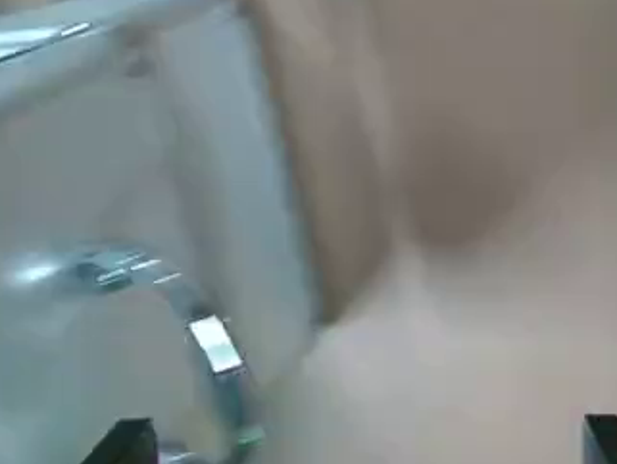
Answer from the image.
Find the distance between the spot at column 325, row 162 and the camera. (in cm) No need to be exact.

45 cm.

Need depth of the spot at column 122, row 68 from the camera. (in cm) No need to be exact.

About 34 cm from the camera.

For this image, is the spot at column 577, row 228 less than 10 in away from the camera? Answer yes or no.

No

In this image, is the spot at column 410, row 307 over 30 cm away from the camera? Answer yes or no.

Yes

